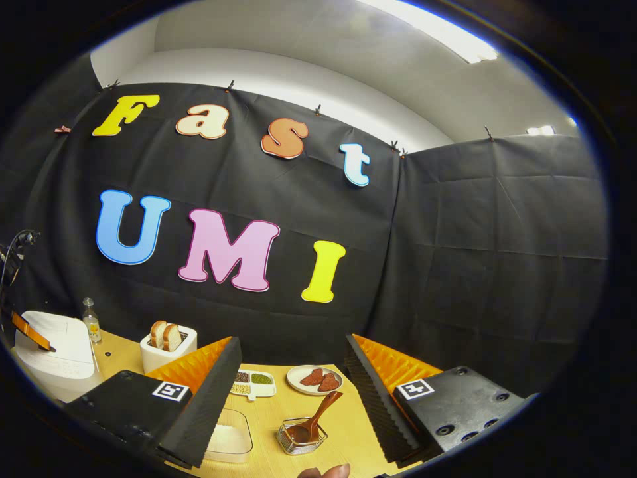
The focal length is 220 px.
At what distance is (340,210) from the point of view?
1.006 metres

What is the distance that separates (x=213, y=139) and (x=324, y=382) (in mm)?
1162

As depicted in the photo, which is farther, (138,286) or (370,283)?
(370,283)

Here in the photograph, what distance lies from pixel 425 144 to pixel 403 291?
166.5 centimetres

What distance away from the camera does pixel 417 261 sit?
3.298 ft

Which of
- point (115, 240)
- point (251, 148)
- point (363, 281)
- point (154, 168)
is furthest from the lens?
point (363, 281)

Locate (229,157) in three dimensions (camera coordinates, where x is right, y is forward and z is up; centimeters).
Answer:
(-36.2, 77.8, 39.8)

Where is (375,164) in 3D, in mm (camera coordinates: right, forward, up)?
(357, 1182, 503)

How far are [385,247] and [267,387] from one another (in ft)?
3.110

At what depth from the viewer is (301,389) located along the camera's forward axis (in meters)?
0.495

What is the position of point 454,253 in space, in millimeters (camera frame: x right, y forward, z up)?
(663, 875, -72)

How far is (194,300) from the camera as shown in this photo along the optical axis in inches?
26.55

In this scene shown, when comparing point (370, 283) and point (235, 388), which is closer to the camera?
point (235, 388)

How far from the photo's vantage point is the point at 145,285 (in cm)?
58.7

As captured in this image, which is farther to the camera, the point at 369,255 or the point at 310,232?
the point at 369,255

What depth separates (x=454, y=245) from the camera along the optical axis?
88.8 cm

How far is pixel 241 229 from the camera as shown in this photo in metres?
0.782

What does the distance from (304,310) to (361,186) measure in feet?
2.505

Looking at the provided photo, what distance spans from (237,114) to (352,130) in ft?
2.229

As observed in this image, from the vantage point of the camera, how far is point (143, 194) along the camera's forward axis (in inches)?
23.64

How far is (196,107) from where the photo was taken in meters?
0.683

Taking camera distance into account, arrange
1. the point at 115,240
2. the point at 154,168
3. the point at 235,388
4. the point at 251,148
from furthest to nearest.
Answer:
the point at 251,148, the point at 154,168, the point at 115,240, the point at 235,388

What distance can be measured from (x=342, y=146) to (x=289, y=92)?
1.912 feet
